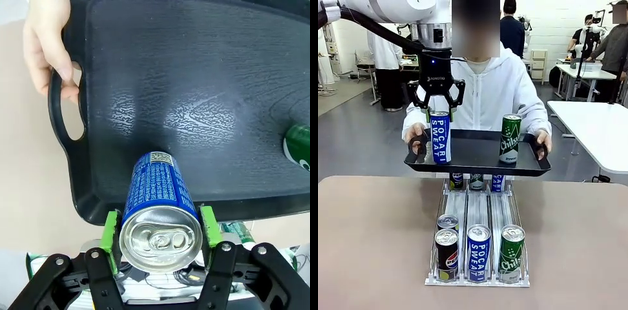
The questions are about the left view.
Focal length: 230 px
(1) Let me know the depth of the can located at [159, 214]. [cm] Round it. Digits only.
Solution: 13
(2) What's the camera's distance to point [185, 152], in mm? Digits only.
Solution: 328
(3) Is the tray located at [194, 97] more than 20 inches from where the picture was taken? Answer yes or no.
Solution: No.
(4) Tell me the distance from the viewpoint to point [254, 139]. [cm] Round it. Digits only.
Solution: 33
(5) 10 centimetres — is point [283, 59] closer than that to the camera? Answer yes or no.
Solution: No.
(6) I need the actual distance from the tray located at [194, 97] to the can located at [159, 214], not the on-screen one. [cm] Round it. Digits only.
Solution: 22
